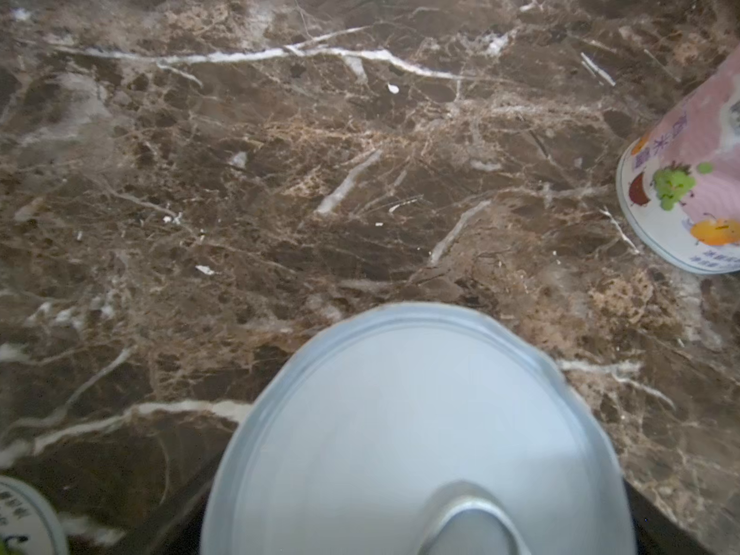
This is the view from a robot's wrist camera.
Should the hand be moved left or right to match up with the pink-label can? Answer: I'd say right.
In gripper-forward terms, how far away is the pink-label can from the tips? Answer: Close to 4.9 centimeters.
